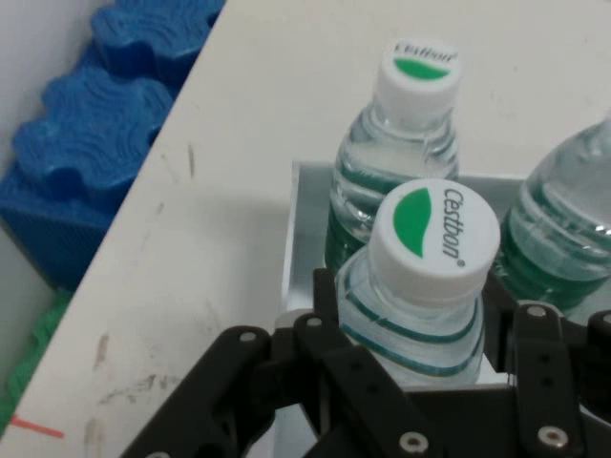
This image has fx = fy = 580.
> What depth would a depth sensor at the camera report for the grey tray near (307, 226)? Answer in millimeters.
392 mm
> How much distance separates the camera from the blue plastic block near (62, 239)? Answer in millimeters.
517 mm
